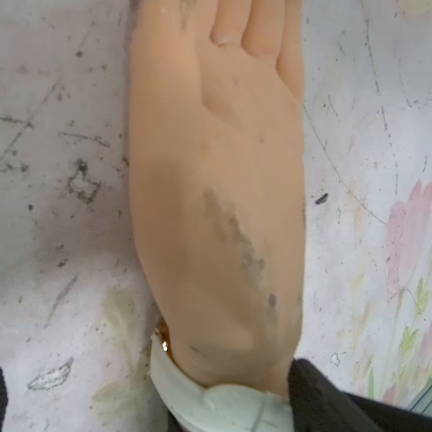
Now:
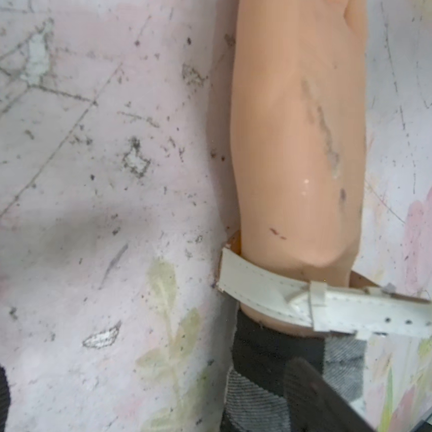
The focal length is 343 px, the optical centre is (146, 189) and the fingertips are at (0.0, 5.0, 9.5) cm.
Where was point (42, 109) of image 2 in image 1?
out of view
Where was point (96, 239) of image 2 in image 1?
[38, 274]
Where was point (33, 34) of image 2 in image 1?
out of view
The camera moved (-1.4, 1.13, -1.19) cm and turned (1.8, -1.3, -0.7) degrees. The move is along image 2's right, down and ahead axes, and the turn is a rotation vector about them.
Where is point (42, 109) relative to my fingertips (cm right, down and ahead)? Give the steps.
Match in image 1: out of view, so can't triangulate
Depth by eye ≈ 10.0 cm
Right of the camera = (x − centre x) × depth / focal length = (42 − 146) × 10.0 / 343 = -3.0 cm
Down from the camera = (y − centre y) × depth / focal length = (109 − 189) × 10.0 / 343 = -2.3 cm
From the fingertips = (right, down, depth) − fingertips = (-3.0, -2.3, 10.0) − (0.0, 5.0, 9.5) = (-3.0, -7.3, 0.5) cm
Between the fingers? no
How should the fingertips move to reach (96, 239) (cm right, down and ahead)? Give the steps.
Match in image 1: (38, 274)
Lens distortion: small
With the camera's turn undone = (38, 274) rotated by (-1.8, 1.3, 0.7) degrees = (45, 284)
Parallax in x = 45 − 96 = -51 px
Pixels from centre = 45 − 146 = -101 px
Depth = (focal length × move right − pixels from centre × move ahead) / parallax = (343 × (-1.4) − (-101) × (-1.19)) / (-51) = (-480.2 − 120.19) / (-51) = -600.39 / (-51) = 11.8 cm
Right of the camera = (x − centre x) × depth / focal length = (96 − 146) × 11.8 / 343 = -1.7 cm
Down from the camera = (y − centre y) × depth / focal length = (239 − 189) × 11.8 / 343 = 1.7 cm
From the fingertips = (right, down, depth) − fingertips = (-1.7, 1.7, 11.8) − (0.0, 5.0, 9.5) = (-1.7, -3.3, 2.3) cm
Between the fingers? no
